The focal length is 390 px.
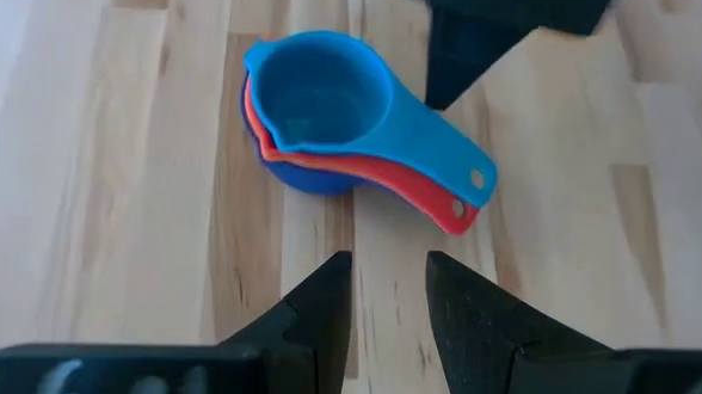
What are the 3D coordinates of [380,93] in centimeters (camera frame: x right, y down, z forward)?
(1.5, -5.4, 20.2)

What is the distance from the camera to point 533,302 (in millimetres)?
234

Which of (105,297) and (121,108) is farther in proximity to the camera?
(121,108)

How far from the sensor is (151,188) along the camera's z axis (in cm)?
23.9

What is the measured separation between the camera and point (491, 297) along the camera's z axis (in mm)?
76

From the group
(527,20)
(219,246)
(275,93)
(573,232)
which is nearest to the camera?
(527,20)

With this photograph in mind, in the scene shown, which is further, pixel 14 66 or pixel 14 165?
pixel 14 66

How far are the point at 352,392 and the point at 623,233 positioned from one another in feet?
0.672

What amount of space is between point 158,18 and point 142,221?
5.89 inches

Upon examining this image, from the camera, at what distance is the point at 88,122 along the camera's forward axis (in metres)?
0.249

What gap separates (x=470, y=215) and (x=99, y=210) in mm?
215

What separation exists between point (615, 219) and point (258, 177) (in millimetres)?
240

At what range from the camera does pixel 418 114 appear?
0.635ft

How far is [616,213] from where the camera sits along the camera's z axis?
0.845 feet

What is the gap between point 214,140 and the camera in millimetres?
252

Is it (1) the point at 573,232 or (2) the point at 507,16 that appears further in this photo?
(1) the point at 573,232

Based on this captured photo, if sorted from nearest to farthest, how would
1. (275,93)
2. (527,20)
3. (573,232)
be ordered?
(527,20), (275,93), (573,232)

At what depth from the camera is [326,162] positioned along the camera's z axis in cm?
18.8

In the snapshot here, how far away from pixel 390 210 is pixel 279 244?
2.83 inches

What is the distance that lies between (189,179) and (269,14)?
137 mm

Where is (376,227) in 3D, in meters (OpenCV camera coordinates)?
(0.016, 0.019, 0.242)

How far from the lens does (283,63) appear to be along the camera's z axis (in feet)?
0.681

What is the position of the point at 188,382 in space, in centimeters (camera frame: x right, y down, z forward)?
(-1.5, 1.7, 3.6)
